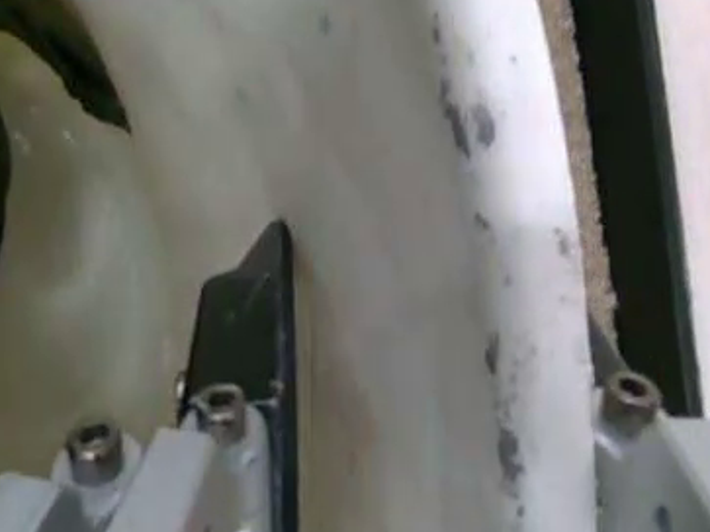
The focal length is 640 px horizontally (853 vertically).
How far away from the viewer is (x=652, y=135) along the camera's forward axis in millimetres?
363

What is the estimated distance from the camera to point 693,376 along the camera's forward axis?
14.84 inches

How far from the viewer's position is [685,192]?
356mm

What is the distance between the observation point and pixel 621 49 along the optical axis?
0.365 meters

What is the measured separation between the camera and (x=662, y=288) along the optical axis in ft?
1.247
